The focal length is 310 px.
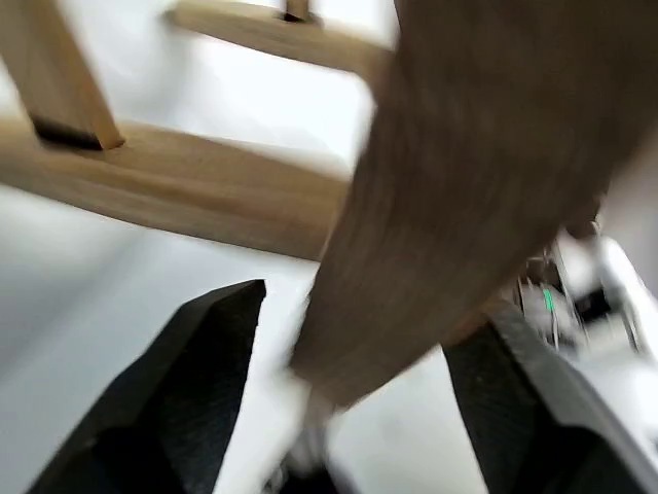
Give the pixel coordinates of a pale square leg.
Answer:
(57, 72)

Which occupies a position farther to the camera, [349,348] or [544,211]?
[349,348]

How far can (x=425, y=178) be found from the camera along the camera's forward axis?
6.2 cm

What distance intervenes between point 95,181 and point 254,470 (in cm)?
27.7

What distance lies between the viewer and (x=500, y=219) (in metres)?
0.061

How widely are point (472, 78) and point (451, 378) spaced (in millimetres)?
65

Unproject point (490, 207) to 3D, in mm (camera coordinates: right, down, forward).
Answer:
(30, -11, 60)

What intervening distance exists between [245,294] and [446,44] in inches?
2.60

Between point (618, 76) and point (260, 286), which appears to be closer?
point (618, 76)

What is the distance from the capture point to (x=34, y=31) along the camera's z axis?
0.256 ft

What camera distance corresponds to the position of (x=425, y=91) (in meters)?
0.056

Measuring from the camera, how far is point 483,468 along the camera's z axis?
0.070m

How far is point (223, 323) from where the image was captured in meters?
0.071

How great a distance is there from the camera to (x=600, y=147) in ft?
0.162

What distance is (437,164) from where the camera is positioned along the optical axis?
60 mm

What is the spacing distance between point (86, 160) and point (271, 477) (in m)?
0.304

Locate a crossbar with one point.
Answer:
(176,189)

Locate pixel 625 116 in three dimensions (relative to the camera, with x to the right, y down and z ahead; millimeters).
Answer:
(42, -22, 45)
